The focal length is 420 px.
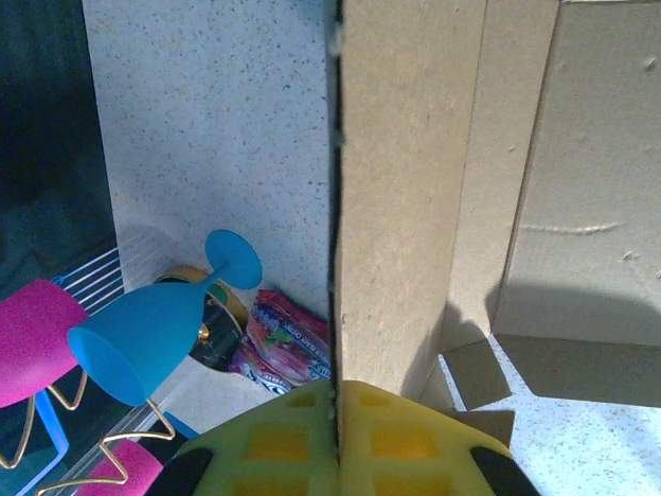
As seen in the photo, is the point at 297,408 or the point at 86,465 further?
the point at 86,465

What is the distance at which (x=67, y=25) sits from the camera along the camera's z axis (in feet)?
1.210

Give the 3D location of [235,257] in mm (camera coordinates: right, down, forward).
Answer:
(-101, 10, 444)

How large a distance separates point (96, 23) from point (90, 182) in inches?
6.73

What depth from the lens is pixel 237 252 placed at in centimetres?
44.0

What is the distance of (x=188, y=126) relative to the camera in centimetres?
38.5

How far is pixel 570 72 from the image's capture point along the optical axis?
0.202m

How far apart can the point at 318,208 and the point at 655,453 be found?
0.338 metres

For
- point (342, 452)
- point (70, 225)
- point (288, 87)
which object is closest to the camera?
point (342, 452)

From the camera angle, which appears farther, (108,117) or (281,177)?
(108,117)

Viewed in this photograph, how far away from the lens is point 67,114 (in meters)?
0.407

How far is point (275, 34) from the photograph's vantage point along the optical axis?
30.0 centimetres

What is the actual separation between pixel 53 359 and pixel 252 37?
0.999 feet

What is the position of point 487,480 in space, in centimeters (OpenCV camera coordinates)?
(2.1, 3.2, 5.6)

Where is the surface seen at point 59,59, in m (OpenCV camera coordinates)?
(-0.247, -0.171, 0.377)

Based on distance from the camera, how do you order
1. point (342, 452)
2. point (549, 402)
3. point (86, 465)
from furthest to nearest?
point (86, 465)
point (549, 402)
point (342, 452)

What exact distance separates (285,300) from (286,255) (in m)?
0.051

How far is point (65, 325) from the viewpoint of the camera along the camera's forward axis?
346mm

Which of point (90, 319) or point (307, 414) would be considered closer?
point (307, 414)

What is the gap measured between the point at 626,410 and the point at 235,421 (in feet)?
1.195

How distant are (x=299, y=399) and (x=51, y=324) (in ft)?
1.135

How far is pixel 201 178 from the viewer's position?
1.349ft

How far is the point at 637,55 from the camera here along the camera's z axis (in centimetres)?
19.5
